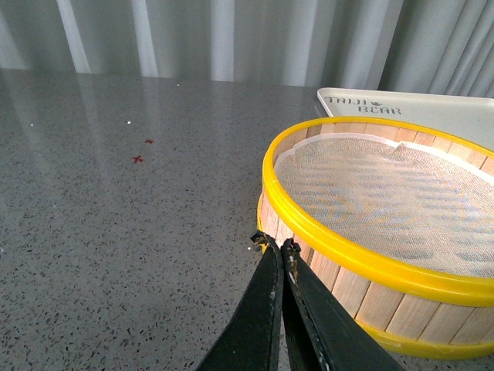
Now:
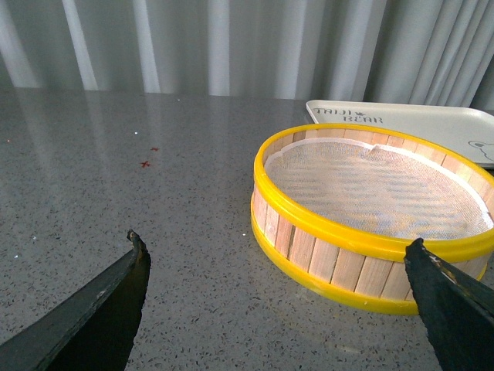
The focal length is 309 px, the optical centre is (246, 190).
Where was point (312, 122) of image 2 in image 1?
[325, 113]
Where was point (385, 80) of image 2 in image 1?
[403, 67]
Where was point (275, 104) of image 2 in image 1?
[283, 92]
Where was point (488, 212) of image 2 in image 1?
out of view
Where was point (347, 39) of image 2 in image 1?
[364, 20]
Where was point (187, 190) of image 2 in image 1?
[184, 191]
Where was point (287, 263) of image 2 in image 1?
hidden
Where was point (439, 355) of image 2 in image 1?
on the gripper
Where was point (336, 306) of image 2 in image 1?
hidden
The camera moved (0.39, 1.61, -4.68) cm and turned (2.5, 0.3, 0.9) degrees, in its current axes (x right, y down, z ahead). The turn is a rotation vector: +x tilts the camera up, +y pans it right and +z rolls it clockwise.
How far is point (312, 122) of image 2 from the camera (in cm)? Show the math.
Match in image 1: (325, 113)
Lens distortion: small
Without the rotation = (325, 113) rotated by (-2.5, -0.3, -0.9) degrees = (321, 126)
Parallax in x = 321 - 312 = 9 px, too small to triangulate
Depth by eye ≈ 58.7 cm
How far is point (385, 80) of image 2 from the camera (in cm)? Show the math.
Match in image 1: (403, 67)
Lens distortion: small
Without the rotation = (403, 67) rotated by (-2.5, -0.3, -0.9) degrees = (397, 80)
Parallax in x = 397 - 385 = 12 px
Pixels from centre = 397 - 246 = 151 px
Depth = (focal length × move right - pixels from centre × move ahead) / parallax = (309 × 0.39 - 151 × (-4.68)) / 12 = (120.51 - (-706.68)) / 12 = 827.19 / 12 = 68.9 cm
